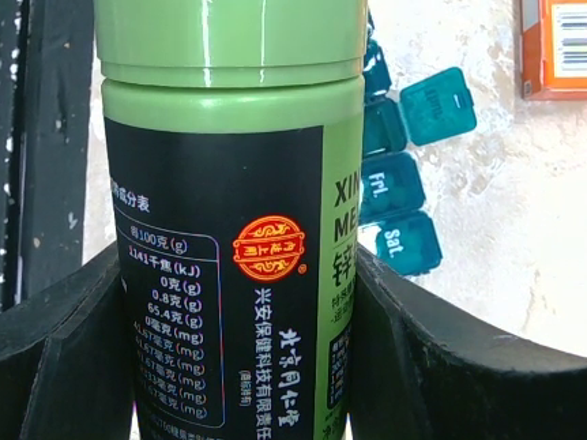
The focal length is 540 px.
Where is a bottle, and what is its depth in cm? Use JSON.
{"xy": [230, 59], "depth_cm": 7.9}
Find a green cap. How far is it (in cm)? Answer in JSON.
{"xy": [258, 22], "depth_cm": 7.7}
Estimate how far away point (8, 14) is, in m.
0.291
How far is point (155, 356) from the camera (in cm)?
10.0
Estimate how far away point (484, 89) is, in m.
0.277
